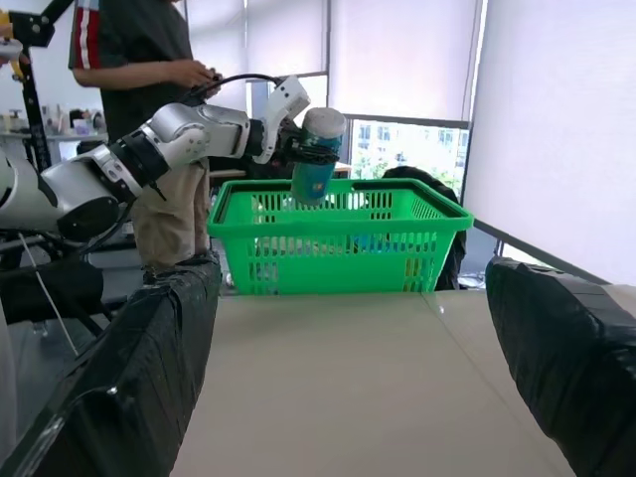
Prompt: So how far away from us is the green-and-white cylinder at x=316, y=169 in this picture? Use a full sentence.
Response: The range from the camera to the green-and-white cylinder at x=316, y=169 is 58.8 centimeters.

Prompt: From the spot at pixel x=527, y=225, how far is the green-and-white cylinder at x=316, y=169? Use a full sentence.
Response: The green-and-white cylinder at x=316, y=169 lies at a distance from the spot at pixel x=527, y=225 of about 70.6 centimeters.

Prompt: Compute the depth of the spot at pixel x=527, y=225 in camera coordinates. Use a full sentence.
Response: The camera is separated from the spot at pixel x=527, y=225 by 102.0 centimeters.

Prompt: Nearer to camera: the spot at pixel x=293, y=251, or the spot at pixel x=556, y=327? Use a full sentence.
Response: Of the spot at pixel x=293, y=251 and the spot at pixel x=556, y=327, the lower depth value goes to the spot at pixel x=556, y=327.

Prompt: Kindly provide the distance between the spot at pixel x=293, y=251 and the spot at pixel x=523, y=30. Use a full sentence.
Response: distance from the spot at pixel x=293, y=251 to the spot at pixel x=523, y=30 is roughly 92.6 centimeters

